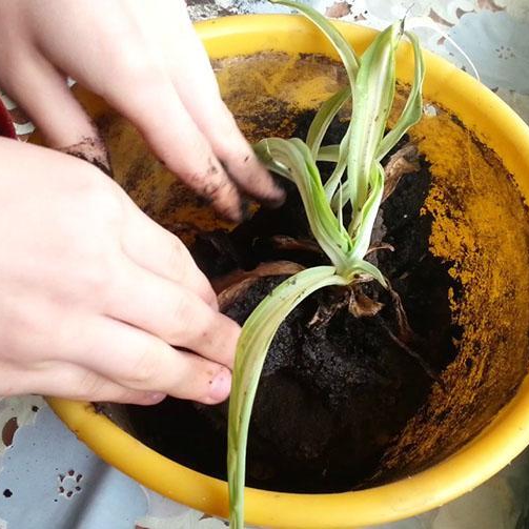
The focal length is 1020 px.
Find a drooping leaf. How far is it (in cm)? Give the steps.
Location: (309, 192)
Edges: (275, 138), (346, 260)
Apparent size = √((346 − 275)² + (260 − 138)²) = 141 px
Actual size ≈ 7.1 cm
Depth = focal length × actual size ÷ apparent size = 1020 × 7.1 ÷ 141 = 51.4 cm
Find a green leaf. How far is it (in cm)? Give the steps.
Location: (371, 108)
Edges: (354, 209), (392, 24)
Apparent size = √((392 − 354)² + (209 − 24)²) = 189 px
Actual size ≈ 9.4 cm
Depth = focal length × actual size ÷ apparent size = 1020 × 9.4 ÷ 189 = 50.7 cm
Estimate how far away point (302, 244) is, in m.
0.561
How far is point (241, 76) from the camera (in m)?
0.569
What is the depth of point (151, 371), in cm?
44.1
